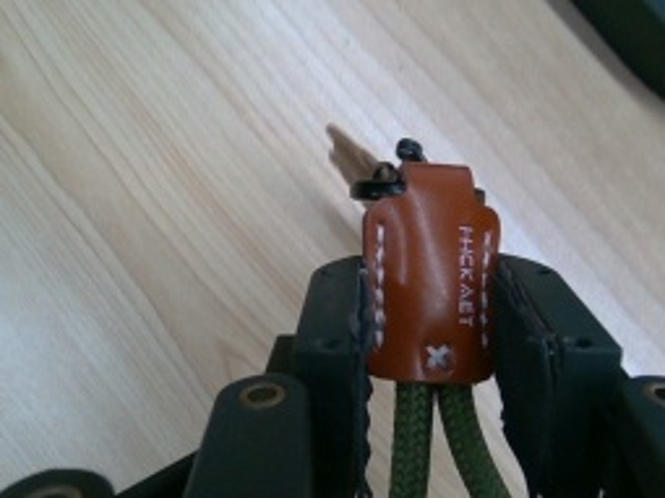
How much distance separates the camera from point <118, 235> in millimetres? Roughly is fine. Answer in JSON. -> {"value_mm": 212}
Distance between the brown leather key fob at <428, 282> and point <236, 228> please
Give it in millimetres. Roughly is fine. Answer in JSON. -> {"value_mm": 127}
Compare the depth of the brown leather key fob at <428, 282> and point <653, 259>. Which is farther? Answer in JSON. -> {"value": "point <653, 259>"}
